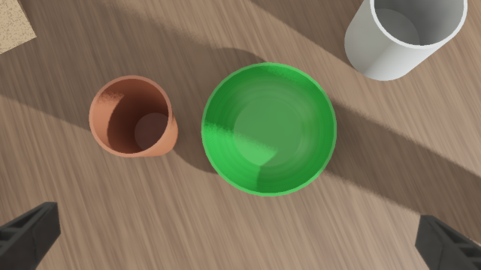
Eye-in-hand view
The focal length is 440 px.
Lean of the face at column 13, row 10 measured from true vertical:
76°
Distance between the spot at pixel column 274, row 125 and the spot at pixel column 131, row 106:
15 cm
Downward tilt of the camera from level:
82°
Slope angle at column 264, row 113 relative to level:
0°
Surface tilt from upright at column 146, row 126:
90°
